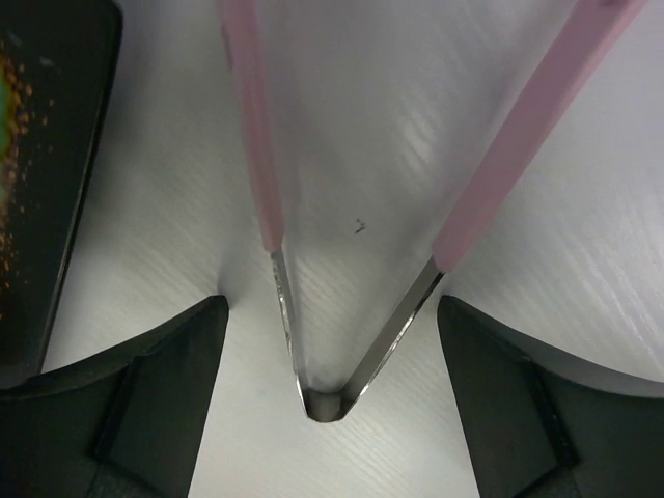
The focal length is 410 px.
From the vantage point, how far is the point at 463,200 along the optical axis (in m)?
0.129

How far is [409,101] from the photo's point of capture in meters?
0.115

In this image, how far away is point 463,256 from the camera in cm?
13.9

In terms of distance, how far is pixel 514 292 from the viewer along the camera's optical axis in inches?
5.76

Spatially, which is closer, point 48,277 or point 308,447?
point 48,277

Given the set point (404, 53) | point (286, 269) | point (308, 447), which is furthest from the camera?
point (308, 447)

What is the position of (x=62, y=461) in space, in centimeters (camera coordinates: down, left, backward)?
(3.2, 4.3, -6.3)

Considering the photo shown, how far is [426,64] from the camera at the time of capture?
4.33 inches

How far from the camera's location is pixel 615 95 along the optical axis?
0.113 meters

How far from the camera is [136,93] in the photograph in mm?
115

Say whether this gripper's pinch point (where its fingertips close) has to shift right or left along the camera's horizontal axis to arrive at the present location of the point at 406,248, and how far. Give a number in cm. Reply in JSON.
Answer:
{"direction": "right", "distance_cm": 2.6}

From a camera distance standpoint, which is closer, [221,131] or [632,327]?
[221,131]

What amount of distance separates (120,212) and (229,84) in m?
0.057

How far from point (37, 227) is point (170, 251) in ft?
0.127

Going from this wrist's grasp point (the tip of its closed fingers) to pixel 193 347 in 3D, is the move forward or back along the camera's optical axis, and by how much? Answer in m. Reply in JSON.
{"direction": "back", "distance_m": 0.032}

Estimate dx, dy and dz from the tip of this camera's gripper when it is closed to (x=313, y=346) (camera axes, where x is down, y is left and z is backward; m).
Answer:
(0.017, 0.007, -0.012)

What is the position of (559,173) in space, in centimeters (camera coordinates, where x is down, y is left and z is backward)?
(-2.5, -6.9, -12.4)

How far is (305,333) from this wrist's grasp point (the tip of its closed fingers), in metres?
0.018

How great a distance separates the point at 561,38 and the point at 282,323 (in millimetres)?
126

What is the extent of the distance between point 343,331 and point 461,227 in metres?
0.059

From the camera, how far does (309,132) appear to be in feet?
0.392

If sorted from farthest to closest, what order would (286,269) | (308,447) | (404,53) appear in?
(308,447), (286,269), (404,53)

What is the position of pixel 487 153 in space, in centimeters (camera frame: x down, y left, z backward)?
(-3.0, -4.5, -12.1)

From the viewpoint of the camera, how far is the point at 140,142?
12.2cm

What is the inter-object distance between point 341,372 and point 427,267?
0.196 feet

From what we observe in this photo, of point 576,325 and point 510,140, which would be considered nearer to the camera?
point 510,140

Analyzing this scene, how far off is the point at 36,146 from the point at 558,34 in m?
0.139
